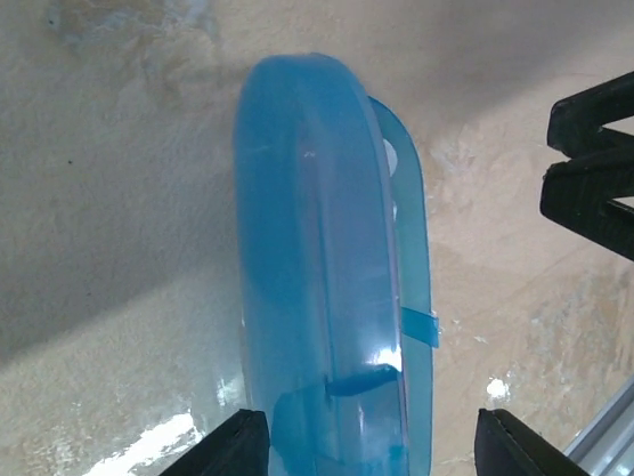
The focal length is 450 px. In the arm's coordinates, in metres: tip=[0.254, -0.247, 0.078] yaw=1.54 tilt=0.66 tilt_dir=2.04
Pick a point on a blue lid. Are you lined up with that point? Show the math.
Blue lid: at (346, 404)
Going straight down, the gripper lands at: (372, 433)
Gap right in the picture ~ -0.008 m
Gap up in the picture ~ 0.010 m
Picture right, in the arm's axes = (cos(yaw), sin(yaw)) = (cos(1.54), sin(1.54)) = (0.031, 1.000)
Picture up, in the arm's axes = (-sin(yaw), cos(yaw)) = (-1.000, 0.031)
Move = gap right * picture right + gap up * picture up = -0.008 * (0.031, 1.000) + 0.010 * (-1.000, 0.031) = (-0.010, -0.008) m
New position = tip + move = (0.254, -0.247) + (-0.010, -0.008) = (0.244, -0.255) m
Length of the move = sqrt((-0.010)**2 + (-0.008)**2) = 0.013 m
Lined up (within 0.02 m)? 0.013 < 0.02, so yes
